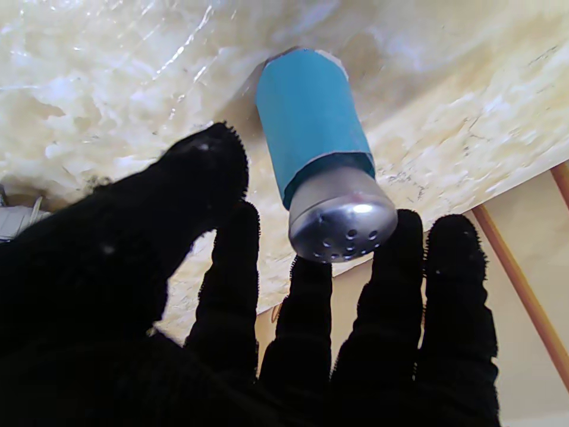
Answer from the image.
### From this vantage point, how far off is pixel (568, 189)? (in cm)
27.2

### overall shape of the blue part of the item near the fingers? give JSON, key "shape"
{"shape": "cylinder"}

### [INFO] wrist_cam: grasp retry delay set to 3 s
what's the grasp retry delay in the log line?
The grasp retry delay is 3 s.

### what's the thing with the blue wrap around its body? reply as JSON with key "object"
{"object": "shaker"}

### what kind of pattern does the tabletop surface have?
It has a glossy, mottled marble-like pattern in cream and tan.

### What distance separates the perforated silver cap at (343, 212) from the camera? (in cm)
10.3

